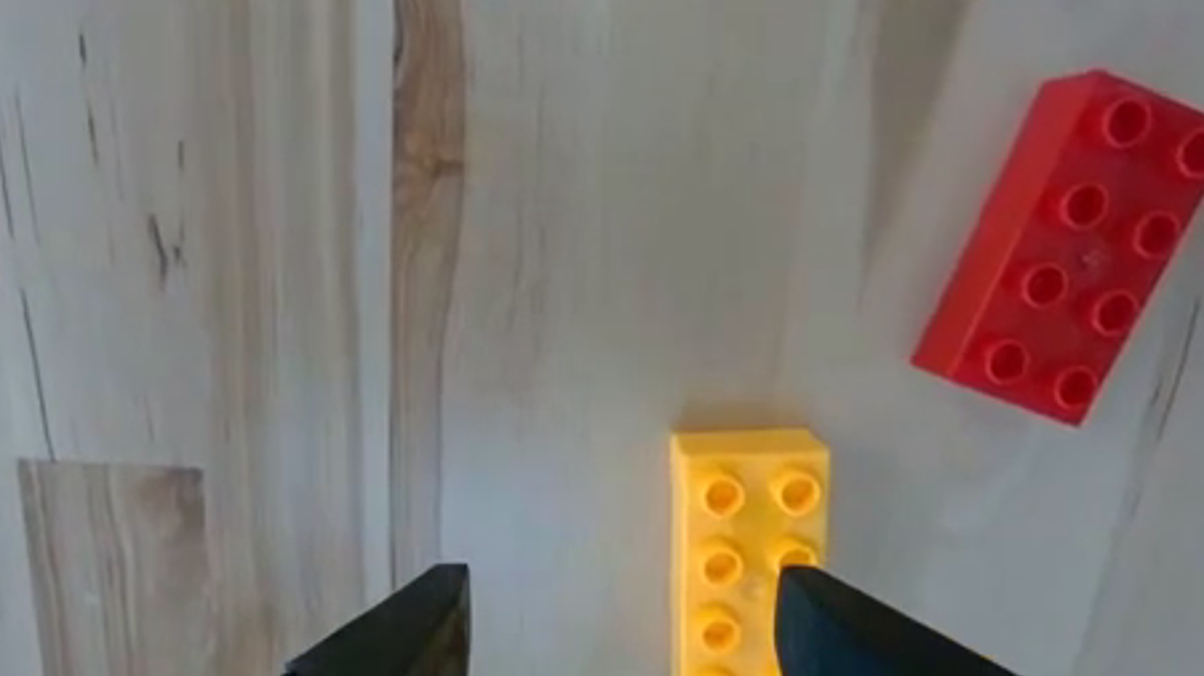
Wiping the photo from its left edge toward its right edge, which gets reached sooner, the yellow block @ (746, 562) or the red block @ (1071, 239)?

the yellow block

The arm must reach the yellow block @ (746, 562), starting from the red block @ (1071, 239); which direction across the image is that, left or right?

left

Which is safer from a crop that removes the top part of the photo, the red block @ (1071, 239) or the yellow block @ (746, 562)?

the yellow block

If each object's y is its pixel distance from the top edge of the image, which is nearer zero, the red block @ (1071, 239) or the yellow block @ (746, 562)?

the red block

